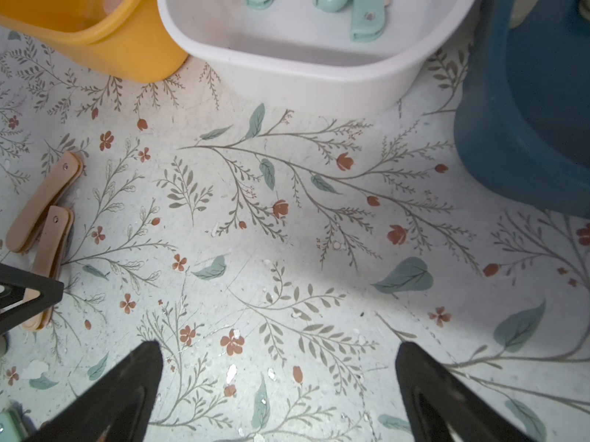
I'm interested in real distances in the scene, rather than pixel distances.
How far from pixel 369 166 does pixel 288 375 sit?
0.463 ft

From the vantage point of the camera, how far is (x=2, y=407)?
0.666 feet

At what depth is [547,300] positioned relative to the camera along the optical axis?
14.7 centimetres

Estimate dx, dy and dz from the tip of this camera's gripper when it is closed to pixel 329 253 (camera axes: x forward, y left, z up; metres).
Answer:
(0.074, -0.029, 0.029)

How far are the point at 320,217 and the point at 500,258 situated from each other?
0.346ft

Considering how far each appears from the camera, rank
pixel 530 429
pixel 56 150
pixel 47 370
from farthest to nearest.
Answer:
1. pixel 56 150
2. pixel 47 370
3. pixel 530 429

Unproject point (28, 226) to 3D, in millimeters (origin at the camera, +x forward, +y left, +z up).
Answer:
(210, 244, -5)

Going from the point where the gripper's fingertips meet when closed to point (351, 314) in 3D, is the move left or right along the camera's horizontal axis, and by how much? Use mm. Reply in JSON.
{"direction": "right", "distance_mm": 42}

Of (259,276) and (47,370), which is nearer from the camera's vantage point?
(259,276)

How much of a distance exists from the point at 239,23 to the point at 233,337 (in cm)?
22.6

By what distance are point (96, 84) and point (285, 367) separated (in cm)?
28.8

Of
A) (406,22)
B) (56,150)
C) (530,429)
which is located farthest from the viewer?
(56,150)

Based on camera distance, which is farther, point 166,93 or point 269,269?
point 166,93

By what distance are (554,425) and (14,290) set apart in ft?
1.20

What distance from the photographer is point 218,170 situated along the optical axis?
19.1cm

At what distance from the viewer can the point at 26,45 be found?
0.811ft

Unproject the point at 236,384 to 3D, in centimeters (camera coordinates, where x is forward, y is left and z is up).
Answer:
(17.1, 4.1, -10.6)

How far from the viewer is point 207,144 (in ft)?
0.64

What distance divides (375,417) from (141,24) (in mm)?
273

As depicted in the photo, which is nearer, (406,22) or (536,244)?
(536,244)

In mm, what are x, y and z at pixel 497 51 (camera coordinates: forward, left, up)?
(99, -77, 60)

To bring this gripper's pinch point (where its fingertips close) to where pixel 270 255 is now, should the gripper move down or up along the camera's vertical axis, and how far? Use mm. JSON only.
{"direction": "up", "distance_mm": 26}

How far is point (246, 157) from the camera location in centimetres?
18.8

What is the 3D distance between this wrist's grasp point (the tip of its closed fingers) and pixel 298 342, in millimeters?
76

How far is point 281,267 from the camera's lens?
17.4 centimetres

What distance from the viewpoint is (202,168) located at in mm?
194

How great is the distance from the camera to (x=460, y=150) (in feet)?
0.49
